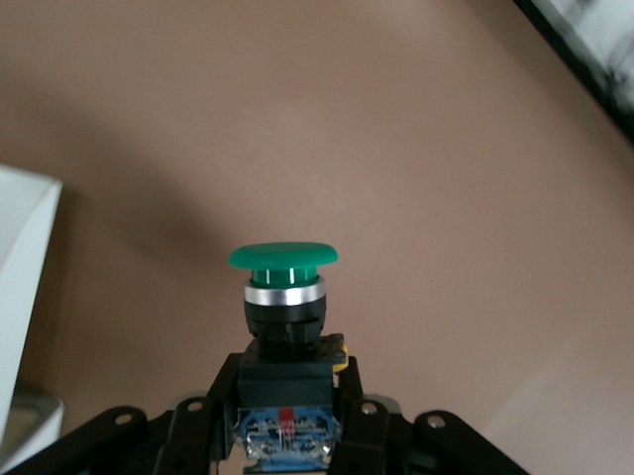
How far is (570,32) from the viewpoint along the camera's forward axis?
1.312ft

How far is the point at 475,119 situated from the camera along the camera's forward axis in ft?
1.31

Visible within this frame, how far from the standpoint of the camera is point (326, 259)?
0.429 ft

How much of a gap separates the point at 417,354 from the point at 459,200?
0.17 m

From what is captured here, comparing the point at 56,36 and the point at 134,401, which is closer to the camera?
the point at 56,36

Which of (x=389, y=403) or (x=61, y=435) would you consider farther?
(x=61, y=435)

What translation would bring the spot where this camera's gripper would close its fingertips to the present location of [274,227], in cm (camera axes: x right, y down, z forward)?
(-3.3, -7.2, 21.7)

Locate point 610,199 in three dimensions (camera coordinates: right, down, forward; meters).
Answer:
(0.333, -0.045, 0.434)

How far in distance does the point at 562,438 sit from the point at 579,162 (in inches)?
13.06

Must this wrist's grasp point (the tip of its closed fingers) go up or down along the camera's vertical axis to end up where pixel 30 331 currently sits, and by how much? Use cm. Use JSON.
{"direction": "down", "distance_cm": 2.7}

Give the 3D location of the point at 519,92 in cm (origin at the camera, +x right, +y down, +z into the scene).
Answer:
(21.1, -15.5, 40.2)

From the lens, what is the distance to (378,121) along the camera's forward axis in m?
0.38

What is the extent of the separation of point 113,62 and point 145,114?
0.05 metres

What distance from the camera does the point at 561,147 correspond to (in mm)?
416

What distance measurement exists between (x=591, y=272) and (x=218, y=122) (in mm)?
446

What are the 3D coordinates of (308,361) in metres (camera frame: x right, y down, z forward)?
(-0.004, 0.040, 0.124)

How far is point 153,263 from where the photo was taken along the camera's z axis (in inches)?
14.45

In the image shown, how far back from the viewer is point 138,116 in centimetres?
35.0

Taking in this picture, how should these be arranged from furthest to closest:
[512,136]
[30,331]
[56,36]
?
[512,136], [30,331], [56,36]

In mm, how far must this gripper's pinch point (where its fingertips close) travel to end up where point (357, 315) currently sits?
247

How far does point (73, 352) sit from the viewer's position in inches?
14.37

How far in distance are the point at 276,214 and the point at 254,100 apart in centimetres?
11.1

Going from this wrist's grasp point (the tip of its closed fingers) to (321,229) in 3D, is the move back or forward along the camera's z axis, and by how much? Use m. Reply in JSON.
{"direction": "forward", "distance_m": 0.225}

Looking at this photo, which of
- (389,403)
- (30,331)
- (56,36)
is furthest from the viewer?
(30,331)

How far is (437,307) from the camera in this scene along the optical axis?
418 millimetres

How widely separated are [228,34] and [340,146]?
14.7 cm
